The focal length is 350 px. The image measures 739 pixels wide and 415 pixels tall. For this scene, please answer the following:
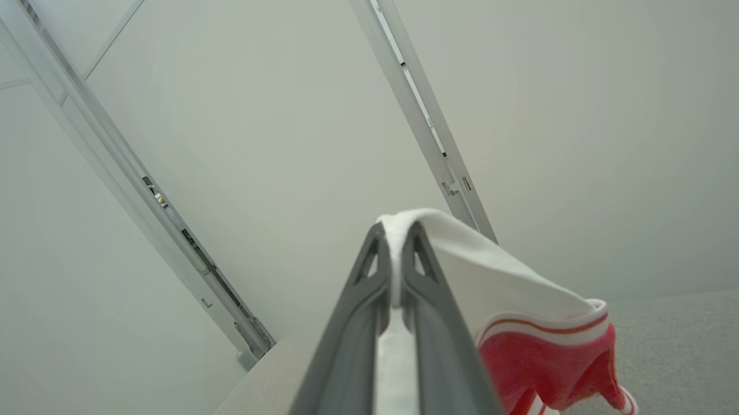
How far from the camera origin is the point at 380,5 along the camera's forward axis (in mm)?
655

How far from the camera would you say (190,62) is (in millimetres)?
871

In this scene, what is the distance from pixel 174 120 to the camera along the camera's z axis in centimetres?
99.8

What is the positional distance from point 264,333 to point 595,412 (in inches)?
49.88

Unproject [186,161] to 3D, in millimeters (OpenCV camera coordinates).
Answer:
(-557, -140, 1065)

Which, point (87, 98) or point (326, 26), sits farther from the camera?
point (87, 98)

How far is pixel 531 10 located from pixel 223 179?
2.921ft

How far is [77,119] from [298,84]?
2.407 ft

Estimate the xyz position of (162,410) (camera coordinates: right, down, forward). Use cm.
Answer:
(-59.0, 57.8, 99.0)

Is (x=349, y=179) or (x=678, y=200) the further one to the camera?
(x=349, y=179)

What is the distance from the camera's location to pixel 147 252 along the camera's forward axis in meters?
1.067

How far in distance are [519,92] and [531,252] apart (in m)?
0.361

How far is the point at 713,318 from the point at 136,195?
1.331 m

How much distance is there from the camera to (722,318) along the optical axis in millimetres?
352

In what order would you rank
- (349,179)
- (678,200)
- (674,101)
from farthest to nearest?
(349,179)
(678,200)
(674,101)

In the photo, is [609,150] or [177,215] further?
[177,215]

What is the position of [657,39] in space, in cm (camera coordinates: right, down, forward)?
(45.5, -26.6, 51.2)

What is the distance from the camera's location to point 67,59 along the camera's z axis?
103.8cm

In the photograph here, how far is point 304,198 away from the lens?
965 millimetres

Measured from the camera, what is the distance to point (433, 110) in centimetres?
72.3

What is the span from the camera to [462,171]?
0.761 meters

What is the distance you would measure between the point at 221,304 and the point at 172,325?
0.186 meters

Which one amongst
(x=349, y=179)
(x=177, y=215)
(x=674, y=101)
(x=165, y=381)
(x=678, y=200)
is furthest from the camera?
(x=177, y=215)
